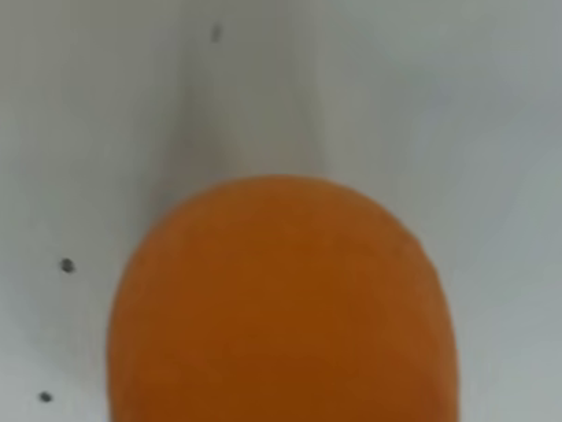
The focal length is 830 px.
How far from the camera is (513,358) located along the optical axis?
19.6cm

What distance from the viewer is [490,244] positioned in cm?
18.4

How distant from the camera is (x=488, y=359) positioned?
195 millimetres

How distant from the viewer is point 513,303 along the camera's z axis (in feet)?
0.625

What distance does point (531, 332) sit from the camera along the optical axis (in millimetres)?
194
